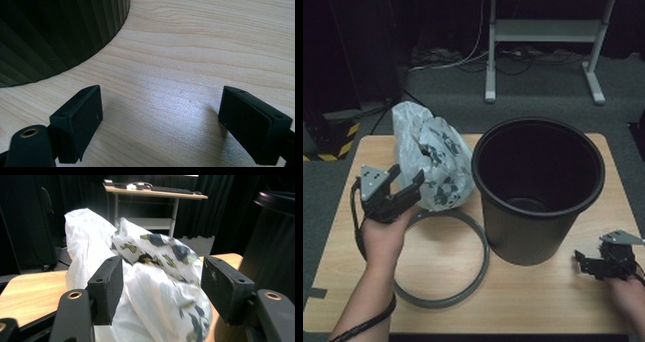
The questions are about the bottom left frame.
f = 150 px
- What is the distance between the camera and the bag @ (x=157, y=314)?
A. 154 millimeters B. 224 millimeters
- A
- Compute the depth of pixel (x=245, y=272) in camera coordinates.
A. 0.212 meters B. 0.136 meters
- A
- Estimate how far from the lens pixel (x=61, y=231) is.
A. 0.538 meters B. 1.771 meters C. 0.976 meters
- B
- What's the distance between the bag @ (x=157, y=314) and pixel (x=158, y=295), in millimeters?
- 27 millimeters.
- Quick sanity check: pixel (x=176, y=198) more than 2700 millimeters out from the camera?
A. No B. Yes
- A
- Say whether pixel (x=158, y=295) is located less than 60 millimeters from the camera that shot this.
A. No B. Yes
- A
